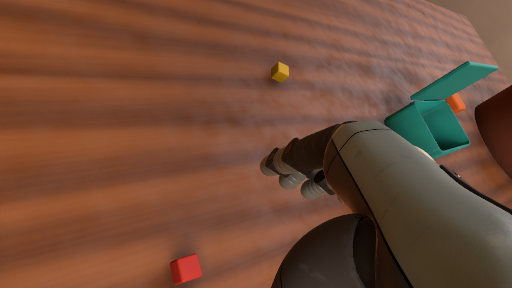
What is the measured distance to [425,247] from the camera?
0.245 feet

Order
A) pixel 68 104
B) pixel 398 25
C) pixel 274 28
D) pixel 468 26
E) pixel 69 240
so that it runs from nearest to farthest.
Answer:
1. pixel 69 240
2. pixel 68 104
3. pixel 274 28
4. pixel 398 25
5. pixel 468 26

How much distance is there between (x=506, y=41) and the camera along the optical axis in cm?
216.0

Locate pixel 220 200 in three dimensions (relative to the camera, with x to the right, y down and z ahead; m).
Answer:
(-0.034, 0.054, 0.317)

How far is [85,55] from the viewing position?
11.98 inches

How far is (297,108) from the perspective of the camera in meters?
0.445

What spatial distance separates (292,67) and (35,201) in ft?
1.166

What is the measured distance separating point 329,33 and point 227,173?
0.375m

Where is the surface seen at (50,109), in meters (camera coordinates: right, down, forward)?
(-0.164, -0.028, 0.266)

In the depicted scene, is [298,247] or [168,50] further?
[168,50]

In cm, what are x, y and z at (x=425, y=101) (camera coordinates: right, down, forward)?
(27.6, -6.9, 54.3)

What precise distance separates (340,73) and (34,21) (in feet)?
1.383

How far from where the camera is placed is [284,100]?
437mm

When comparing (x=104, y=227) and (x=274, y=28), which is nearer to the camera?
(x=104, y=227)

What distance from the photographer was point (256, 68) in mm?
434

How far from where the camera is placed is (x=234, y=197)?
0.327 meters

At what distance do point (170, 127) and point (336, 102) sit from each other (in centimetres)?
27.8

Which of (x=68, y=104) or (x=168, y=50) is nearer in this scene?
(x=68, y=104)

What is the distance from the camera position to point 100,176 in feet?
0.870

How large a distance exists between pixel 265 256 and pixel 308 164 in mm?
180

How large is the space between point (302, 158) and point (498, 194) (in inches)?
28.52

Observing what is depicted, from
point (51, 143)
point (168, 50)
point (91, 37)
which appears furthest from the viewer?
point (168, 50)

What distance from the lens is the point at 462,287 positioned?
0.215 ft
